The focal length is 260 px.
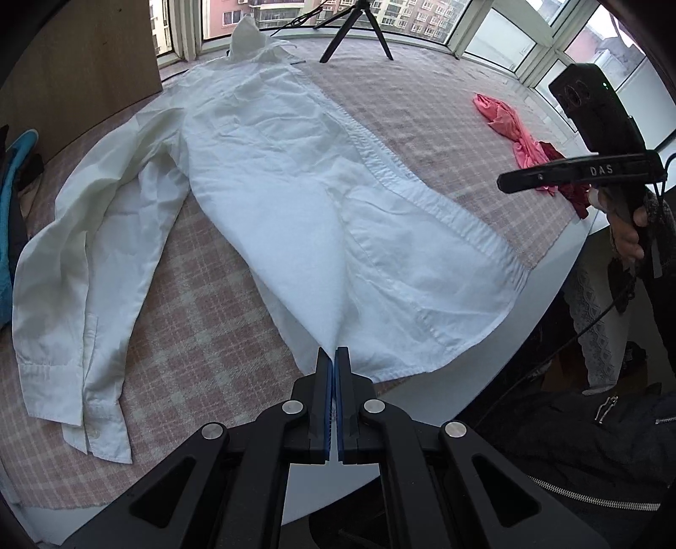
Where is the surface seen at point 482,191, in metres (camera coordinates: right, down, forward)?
(0.218, -0.143, 0.324)

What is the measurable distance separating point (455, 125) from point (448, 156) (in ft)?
0.381

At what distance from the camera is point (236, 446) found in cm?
6.9

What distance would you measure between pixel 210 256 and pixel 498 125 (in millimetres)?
603

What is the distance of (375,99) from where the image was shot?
13.65 inches

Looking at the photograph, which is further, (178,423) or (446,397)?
(446,397)

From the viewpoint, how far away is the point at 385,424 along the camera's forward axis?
0.074 metres

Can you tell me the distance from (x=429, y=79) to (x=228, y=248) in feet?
1.915

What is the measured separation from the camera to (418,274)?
0.768 feet

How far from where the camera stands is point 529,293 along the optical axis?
0.947ft

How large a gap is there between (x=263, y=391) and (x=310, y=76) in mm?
469

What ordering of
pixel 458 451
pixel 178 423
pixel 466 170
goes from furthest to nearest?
1. pixel 466 170
2. pixel 178 423
3. pixel 458 451

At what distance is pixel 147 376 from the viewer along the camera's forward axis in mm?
177

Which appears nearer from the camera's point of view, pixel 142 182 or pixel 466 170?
pixel 142 182

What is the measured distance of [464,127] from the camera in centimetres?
38.0

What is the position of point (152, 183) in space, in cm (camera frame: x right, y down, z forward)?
(-19.1, -11.0, 20.9)

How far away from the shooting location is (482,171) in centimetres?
34.2

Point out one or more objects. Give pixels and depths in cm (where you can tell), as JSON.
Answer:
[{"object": "white long-sleeved shirt", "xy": [269, 177]}, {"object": "black tripod", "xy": [342, 33]}, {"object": "dark red garment", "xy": [579, 199]}, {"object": "pink checked tablecloth", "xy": [202, 321], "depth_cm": 20.3}]
